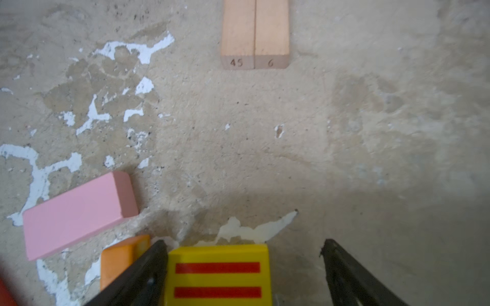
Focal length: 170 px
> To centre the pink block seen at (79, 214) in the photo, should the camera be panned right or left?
Left.
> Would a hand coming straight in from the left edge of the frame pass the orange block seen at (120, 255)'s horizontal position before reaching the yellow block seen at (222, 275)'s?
Yes.
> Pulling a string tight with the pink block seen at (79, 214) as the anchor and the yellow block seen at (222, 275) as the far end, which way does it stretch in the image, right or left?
Right.
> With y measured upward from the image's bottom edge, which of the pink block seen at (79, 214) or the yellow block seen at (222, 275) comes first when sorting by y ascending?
The yellow block.
